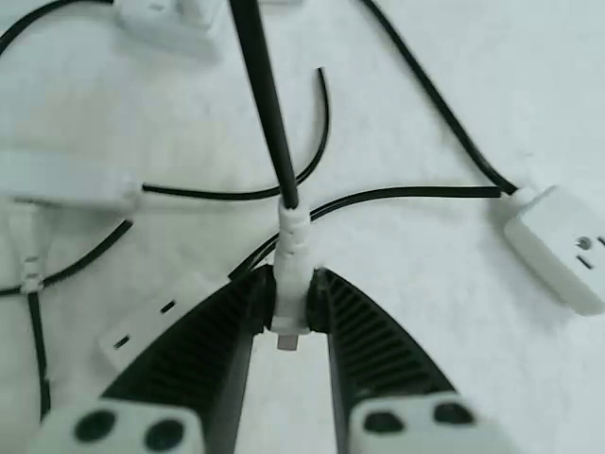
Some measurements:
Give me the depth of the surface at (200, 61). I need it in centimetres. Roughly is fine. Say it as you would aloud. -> twenty-one centimetres
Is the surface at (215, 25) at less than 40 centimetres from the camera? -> yes
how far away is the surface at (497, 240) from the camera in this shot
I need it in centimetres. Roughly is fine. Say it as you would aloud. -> nineteen centimetres
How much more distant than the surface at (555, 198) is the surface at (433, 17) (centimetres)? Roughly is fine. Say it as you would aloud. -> four centimetres
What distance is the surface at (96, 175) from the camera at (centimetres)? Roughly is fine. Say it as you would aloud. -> seventeen centimetres
